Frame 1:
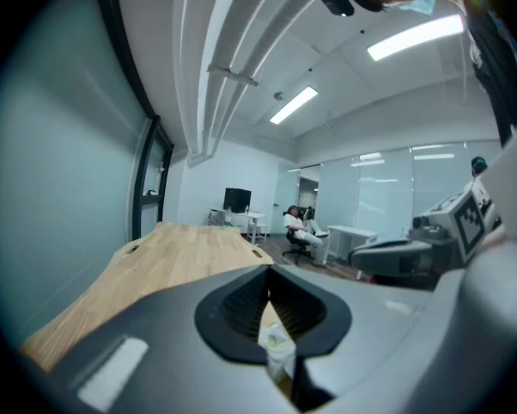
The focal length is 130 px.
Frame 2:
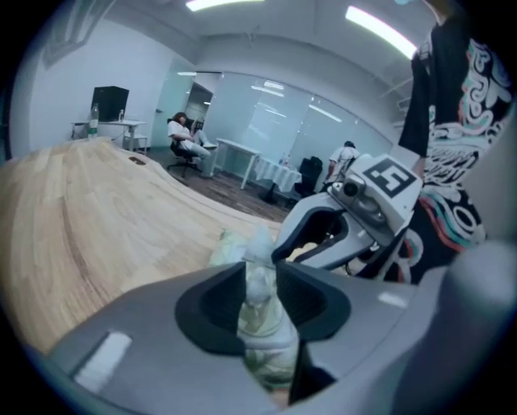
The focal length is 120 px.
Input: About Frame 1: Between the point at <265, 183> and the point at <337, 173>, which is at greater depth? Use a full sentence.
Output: Of the point at <265, 183> and the point at <337, 173>, the one sitting further away is the point at <265, 183>.
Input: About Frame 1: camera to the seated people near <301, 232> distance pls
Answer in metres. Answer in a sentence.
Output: The distance from the camera to the seated people near <301, 232> comes out to 2.31 m.
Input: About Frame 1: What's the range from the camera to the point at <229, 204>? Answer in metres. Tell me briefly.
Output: The depth at the point at <229, 204> is 2.67 m.
